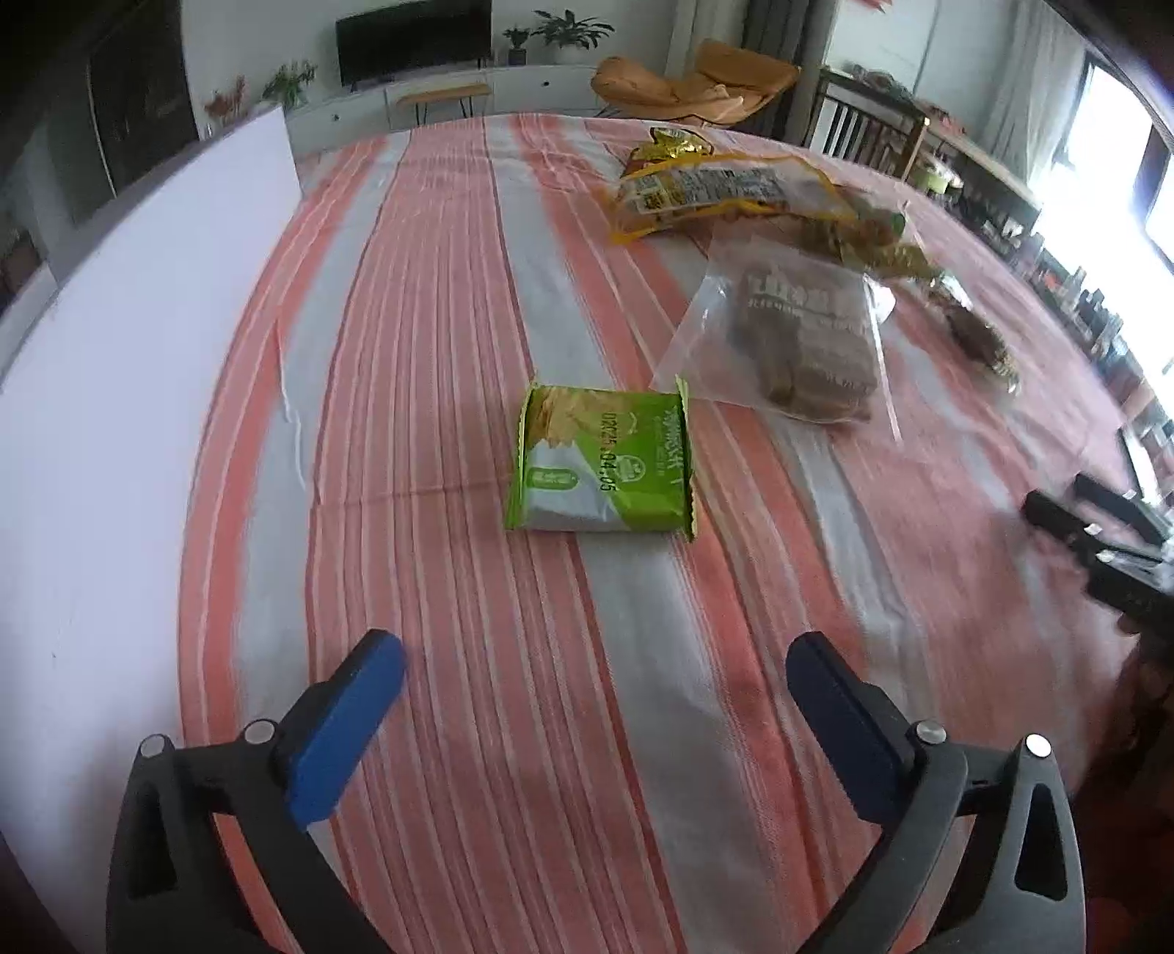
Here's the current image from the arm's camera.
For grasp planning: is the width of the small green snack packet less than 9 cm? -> yes
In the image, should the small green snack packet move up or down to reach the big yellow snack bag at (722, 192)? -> up
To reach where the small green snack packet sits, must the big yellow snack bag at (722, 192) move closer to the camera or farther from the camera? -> closer
